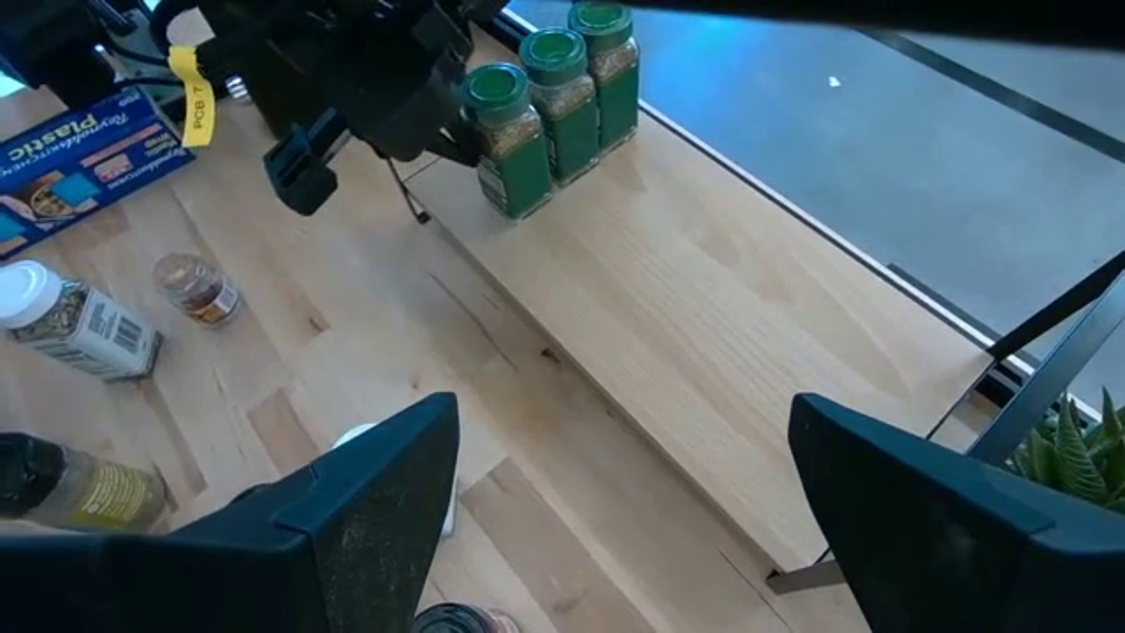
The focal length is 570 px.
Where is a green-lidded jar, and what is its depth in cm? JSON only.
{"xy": [514, 169], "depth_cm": 39.9}
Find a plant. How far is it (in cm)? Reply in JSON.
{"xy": [1073, 459], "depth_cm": 28.9}
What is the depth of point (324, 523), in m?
0.061
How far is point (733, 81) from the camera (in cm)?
169.3
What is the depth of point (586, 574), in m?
0.359
